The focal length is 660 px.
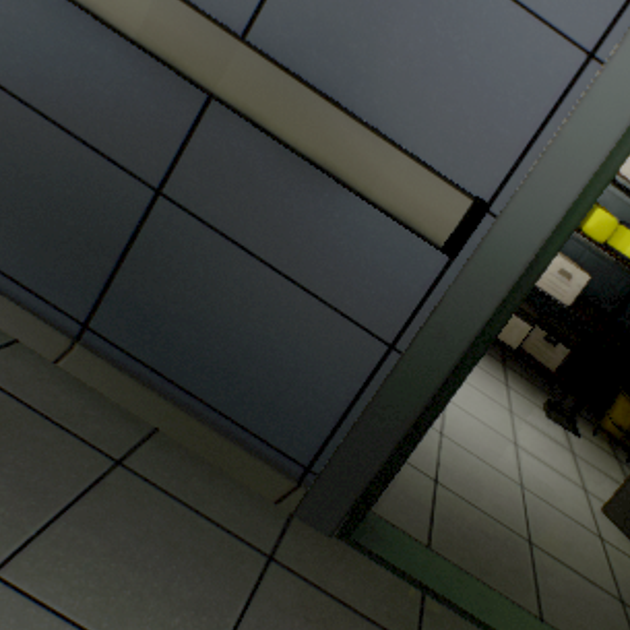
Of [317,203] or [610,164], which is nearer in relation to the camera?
[610,164]

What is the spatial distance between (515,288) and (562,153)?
0.40 metres

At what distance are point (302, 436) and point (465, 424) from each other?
5.74ft

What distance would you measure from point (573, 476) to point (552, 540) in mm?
988

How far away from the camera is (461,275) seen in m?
1.84

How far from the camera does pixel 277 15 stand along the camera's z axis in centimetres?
182

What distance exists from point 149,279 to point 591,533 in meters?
2.54

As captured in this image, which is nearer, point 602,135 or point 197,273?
point 602,135

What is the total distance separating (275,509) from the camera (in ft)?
6.99

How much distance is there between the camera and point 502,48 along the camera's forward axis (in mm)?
1692

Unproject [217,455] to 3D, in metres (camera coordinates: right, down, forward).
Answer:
(-0.28, 0.44, 2.16)

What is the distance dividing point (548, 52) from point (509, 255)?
0.55 metres

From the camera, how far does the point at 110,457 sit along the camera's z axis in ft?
6.46

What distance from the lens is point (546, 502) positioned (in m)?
3.26

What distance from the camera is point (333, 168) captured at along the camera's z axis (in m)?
1.82

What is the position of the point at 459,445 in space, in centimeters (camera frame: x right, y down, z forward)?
(75, 66, 331)

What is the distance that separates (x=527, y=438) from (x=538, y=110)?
2697 mm

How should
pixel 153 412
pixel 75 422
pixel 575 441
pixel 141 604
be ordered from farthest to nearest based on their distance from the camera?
pixel 575 441, pixel 153 412, pixel 75 422, pixel 141 604

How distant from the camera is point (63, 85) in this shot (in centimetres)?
201

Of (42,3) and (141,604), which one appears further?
(42,3)

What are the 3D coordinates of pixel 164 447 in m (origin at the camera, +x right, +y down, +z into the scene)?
(-0.44, 0.40, 2.12)

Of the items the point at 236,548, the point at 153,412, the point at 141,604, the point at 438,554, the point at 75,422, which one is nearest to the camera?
the point at 141,604

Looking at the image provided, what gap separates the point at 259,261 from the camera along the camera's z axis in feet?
6.55
